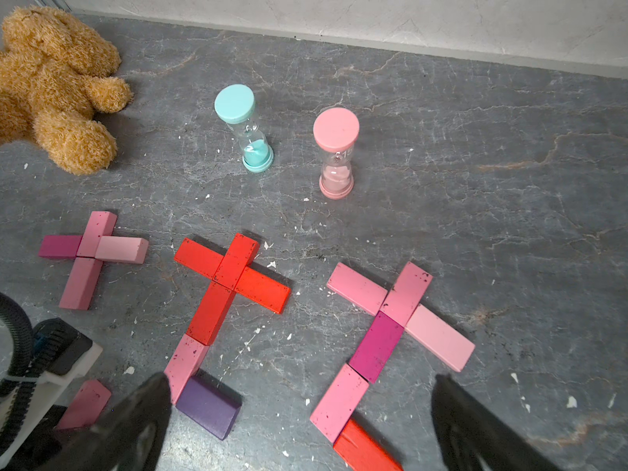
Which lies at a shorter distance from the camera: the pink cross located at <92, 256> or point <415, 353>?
It's point <415, 353>.
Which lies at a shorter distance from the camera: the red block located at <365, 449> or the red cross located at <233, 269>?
It's the red block.
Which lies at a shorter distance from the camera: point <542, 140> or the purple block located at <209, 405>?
It's the purple block located at <209, 405>.
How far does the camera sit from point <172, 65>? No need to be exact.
About 18 inches from the camera.
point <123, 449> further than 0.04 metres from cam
yes
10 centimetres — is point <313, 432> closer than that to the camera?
no
